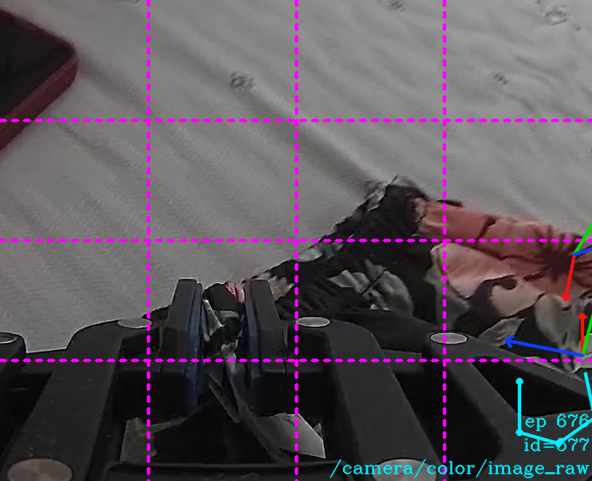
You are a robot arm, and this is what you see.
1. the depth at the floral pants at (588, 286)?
Approximately 24.6 cm.
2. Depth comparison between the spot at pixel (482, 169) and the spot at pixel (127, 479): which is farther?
I'd go with the spot at pixel (482, 169).
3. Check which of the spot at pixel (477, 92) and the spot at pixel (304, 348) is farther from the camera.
The spot at pixel (477, 92).
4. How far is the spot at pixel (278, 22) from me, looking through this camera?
The camera is 33.3 cm from the spot at pixel (278, 22).
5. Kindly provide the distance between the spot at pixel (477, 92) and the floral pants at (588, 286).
It comes to 15.0 cm.
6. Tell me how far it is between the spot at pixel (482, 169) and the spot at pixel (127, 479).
Looks like 28.0 cm.
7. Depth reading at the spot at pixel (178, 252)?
The spot at pixel (178, 252) sits about 23.2 cm away.
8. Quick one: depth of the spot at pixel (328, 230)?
Roughly 26.0 cm.
